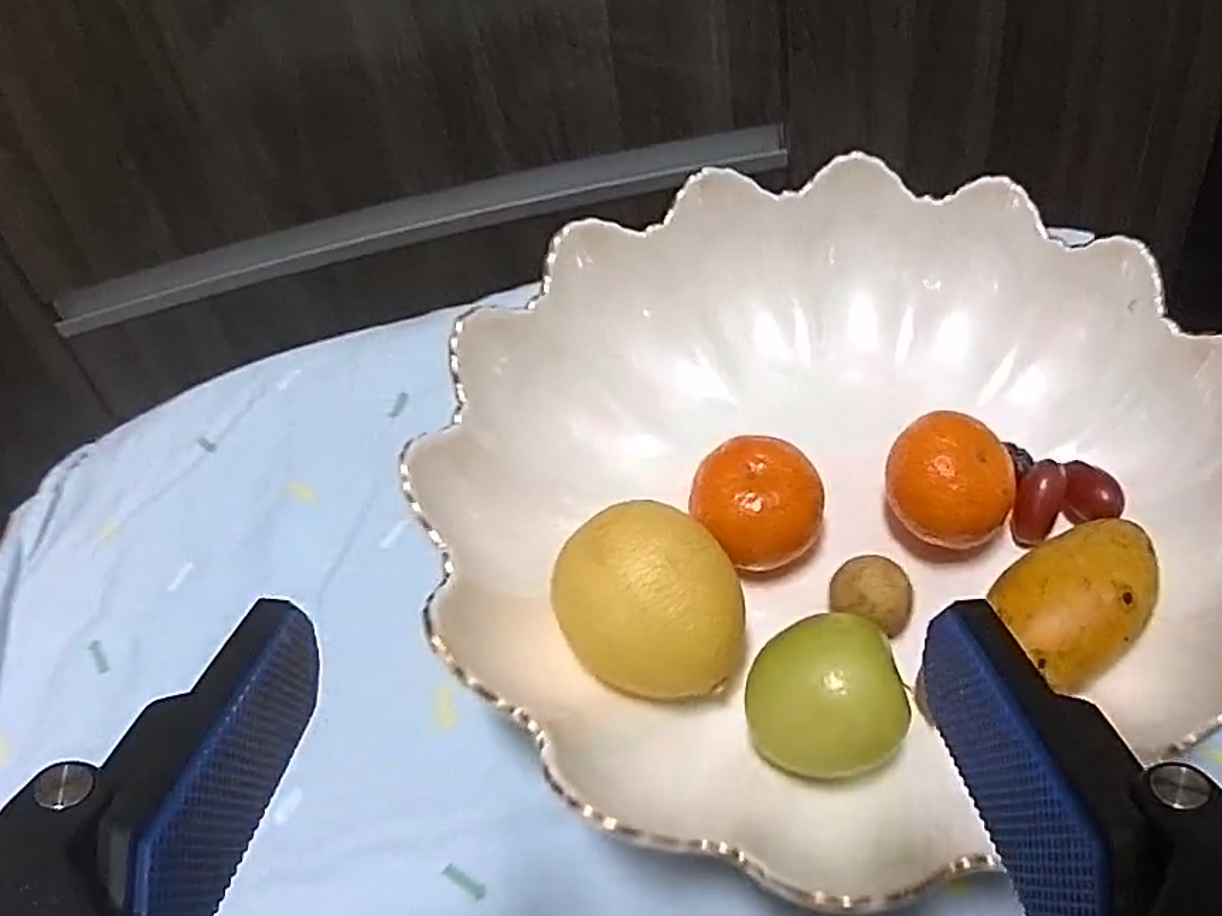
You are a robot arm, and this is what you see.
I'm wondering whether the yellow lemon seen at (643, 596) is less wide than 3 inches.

yes

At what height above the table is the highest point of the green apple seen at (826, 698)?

about 2.0 inches

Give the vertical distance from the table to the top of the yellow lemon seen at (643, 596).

about 2.3 inches

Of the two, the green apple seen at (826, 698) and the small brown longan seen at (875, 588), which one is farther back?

the small brown longan

